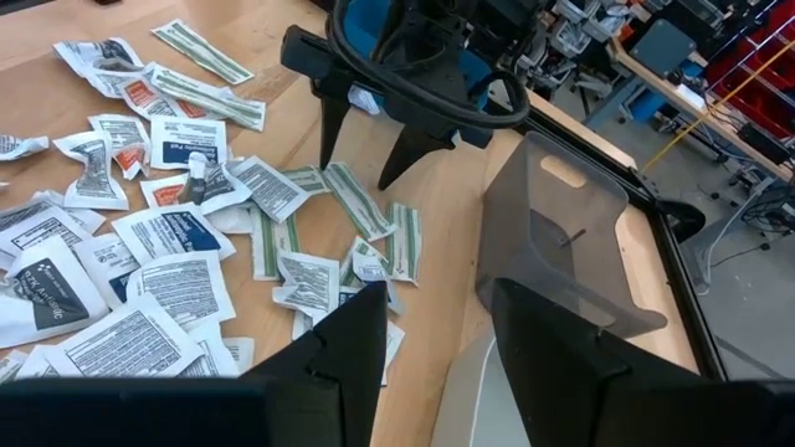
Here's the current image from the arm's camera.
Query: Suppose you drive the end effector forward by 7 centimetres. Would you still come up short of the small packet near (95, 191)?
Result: yep
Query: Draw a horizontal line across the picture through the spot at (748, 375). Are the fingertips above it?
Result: yep
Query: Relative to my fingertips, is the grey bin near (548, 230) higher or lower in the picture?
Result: higher
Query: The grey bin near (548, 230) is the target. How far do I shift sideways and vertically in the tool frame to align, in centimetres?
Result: 16.2 centimetres to the right, 11.5 centimetres down
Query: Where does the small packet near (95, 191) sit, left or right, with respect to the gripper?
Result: left
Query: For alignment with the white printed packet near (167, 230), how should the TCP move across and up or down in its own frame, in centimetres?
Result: 15.6 centimetres to the left, 3.4 centimetres down
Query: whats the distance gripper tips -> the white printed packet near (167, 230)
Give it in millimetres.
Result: ~209 millimetres
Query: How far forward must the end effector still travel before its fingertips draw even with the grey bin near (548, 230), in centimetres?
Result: ~34.6 centimetres
